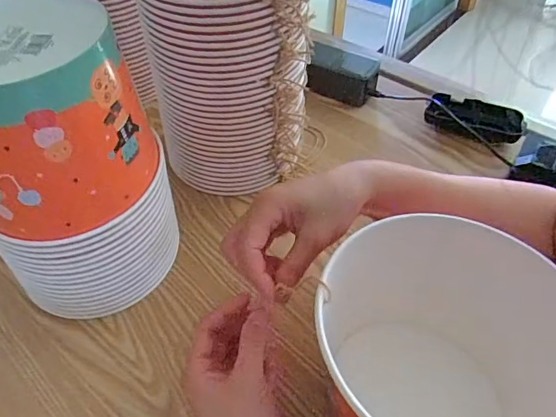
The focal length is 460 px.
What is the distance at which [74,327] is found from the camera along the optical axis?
0.41m

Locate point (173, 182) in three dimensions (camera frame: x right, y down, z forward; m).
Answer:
(-0.122, -0.031, 0.521)

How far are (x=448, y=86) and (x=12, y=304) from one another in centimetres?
63.5

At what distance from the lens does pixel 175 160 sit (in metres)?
0.52

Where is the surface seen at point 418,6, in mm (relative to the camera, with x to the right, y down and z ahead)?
(665, -968, 2176)

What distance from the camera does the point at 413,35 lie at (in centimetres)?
226.8

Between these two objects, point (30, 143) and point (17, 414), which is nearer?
point (30, 143)

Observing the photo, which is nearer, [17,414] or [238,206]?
[17,414]

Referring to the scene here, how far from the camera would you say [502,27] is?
252.5 cm

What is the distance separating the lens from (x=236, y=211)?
20.19 inches

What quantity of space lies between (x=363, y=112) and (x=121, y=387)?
0.44m

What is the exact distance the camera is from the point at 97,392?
15.06 inches

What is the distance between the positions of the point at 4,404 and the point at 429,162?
502mm

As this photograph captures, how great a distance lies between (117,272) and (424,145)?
395 mm

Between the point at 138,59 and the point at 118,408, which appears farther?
the point at 138,59

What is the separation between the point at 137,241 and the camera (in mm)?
435

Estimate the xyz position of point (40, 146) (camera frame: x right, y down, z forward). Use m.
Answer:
(-0.154, -0.040, 0.280)

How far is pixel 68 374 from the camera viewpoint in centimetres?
39.1

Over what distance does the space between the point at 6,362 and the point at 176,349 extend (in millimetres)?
152

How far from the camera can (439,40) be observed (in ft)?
7.77

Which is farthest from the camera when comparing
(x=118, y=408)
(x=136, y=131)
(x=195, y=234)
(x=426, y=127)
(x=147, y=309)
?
(x=426, y=127)

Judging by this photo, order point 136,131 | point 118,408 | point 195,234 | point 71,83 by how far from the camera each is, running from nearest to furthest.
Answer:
point 71,83, point 136,131, point 118,408, point 195,234

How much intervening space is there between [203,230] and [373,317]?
190mm
